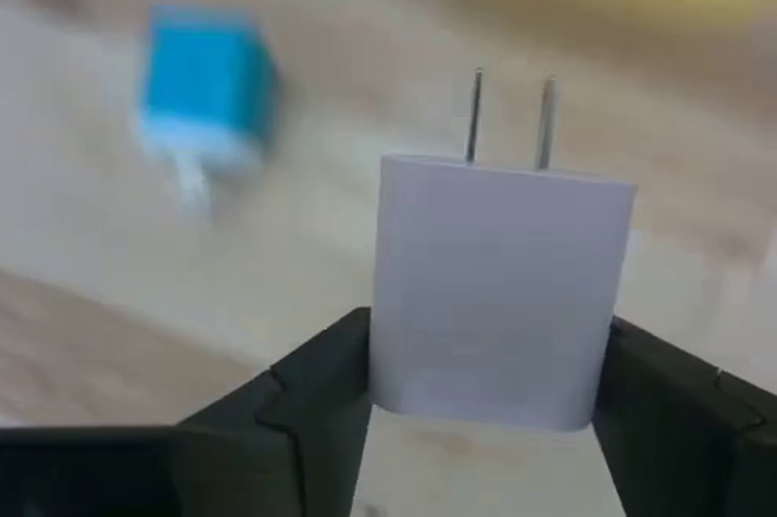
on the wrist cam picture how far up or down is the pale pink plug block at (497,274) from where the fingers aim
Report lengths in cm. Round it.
2 up

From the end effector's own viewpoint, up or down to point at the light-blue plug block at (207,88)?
up

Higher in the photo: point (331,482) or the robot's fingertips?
the robot's fingertips

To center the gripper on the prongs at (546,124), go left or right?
right

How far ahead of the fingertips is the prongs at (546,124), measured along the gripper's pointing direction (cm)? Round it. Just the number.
9

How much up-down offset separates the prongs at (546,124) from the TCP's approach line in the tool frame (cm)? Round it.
3 up

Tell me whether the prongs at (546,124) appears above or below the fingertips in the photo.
above

